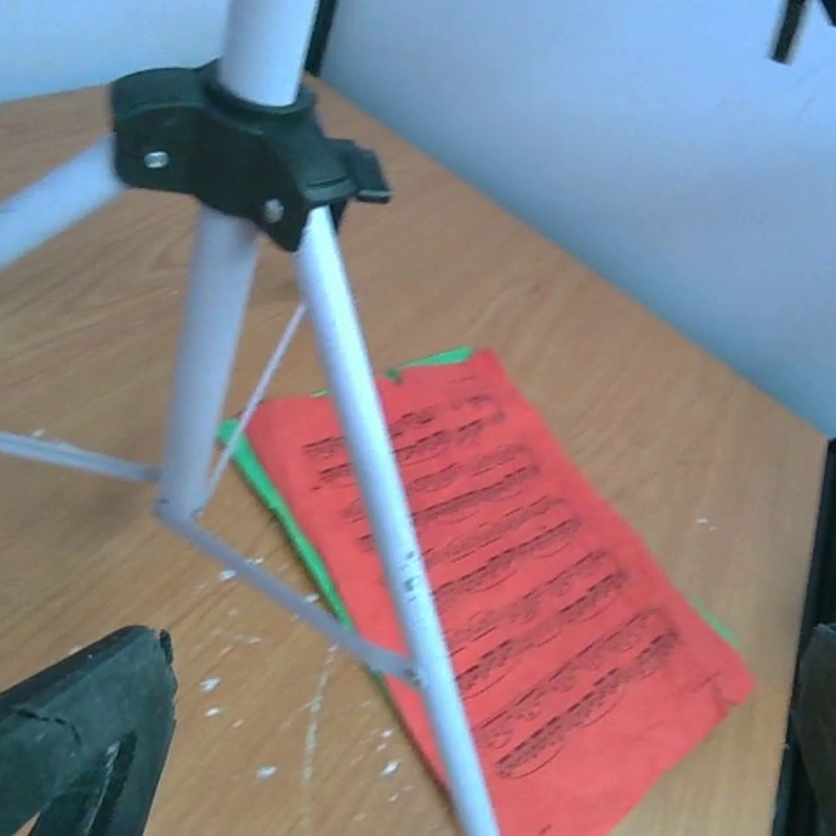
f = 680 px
**Which side of the red sheet-music page located at (593,678), left or right, should a spoon go if it must sit between the red sheet-music page located at (593,678) and the tripod leg located at (323,277) in the picture? Answer in JSON.**
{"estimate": "left"}

**If a text caption were centered exactly between the tripod leg located at (323,277) and the red sheet-music page located at (593,678), on which side of the caption would the tripod leg located at (323,277) be: left or right? Answer in JSON.**
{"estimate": "left"}

**If a portrait-mode effect kept the foreground crisp and blurred the background, which of the green page located at (244,457) or the tripod leg located at (323,277) would end up blurrier? Answer in JSON.**
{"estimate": "the green page"}

**If the camera pans right, does the green page located at (244,457) leave the frame earlier or later than whatever is at the centre right now? Answer in JSON.**
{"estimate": "earlier"}

**If the red sheet-music page located at (593,678) were perfectly sharp in this shot, would any blur on the tripod leg located at (323,277) come from it being behind the focus or in front of the focus? Answer in JSON.**
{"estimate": "in front of the focus"}

**If the green page located at (244,457) slid a bit leftward in the camera's view, would the room between it and the gripper become smaller or larger? Answer in JSON.**
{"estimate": "larger"}

